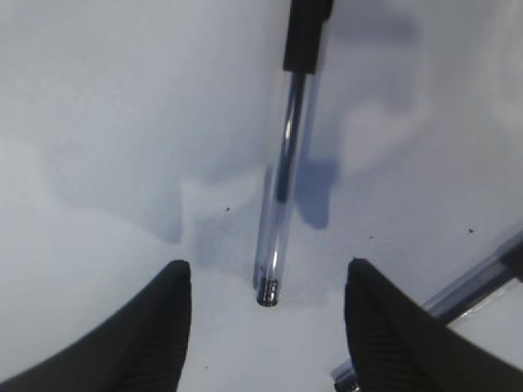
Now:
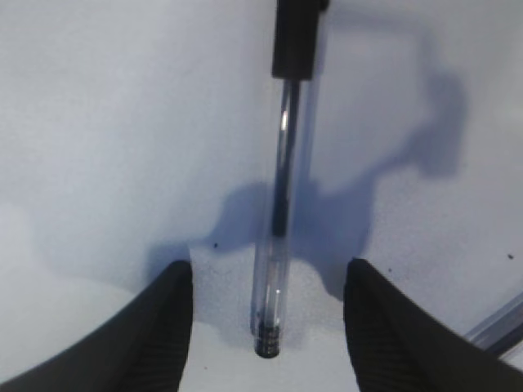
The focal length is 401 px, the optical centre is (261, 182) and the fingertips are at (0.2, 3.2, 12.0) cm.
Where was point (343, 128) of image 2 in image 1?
[338, 116]
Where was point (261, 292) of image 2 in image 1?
[264, 248]
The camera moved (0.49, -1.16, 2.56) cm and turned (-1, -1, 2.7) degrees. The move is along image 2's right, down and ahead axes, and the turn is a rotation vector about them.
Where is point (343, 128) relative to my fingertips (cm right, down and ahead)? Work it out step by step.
Same point in image 1: (338, 116)
Lens distortion: small
Without the rotation = (338, 116) rotated by (1, 1, -2.7) degrees = (342, 105)
Parallax in y = 105 - 128 = -23 px
Pixels from centre = 105 - 182 = -77 px
Depth = (focal length * move down - pixels from centre * move ahead) / parallax = (401 * (-1.16) - (-77) * 2.56) / (-23) = (-465.16 - (-197.12)) / (-23) = -268.04 / (-23) = 11.7 cm
Right of the camera = (x - centre x) * depth / focal length = (343 - 261) * 11.7 / 401 = 2.4 cm
Down from the camera = (y - centre y) * depth / focal length = (128 - 182) * 11.7 / 401 = -1.6 cm
Offset = (right, down, depth) - fingertips = (2.4, -1.6, 11.7) - (0.2, 3.2, 12.0) = (2.2, -4.8, -0.3) cm
Between the fingers? no
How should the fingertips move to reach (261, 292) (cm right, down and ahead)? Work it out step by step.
Same point in image 1: (264, 248)
Lens distortion: small
Without the rotation = (264, 248) rotated by (1, 1, -2.7) degrees = (274, 240)
Parallax in y = 240 - 292 = -52 px
Pixels from centre = 240 - 182 = 58 px
Depth = (focal length * move down - pixels from centre * move ahead) / parallax = (401 * (-1.16) - 58 * 2.56) / (-52) = (-465.16 - 148.48) / (-52) = -613.64 / (-52) = 11.8 cm
Right of the camera = (x - centre x) * depth / focal length = (261 - 261) * 11.8 / 401 = 0.0 cm
Down from the camera = (y - centre y) * depth / focal length = (292 - 182) * 11.8 / 401 = 3.2 cm
Offset = (right, down, depth) - fingertips = (0.0, 3.2, 11.8) - (0.2, 3.2, 12.0) = (-0.2, 0.0, -0.2) cm
Between the fingers? yes
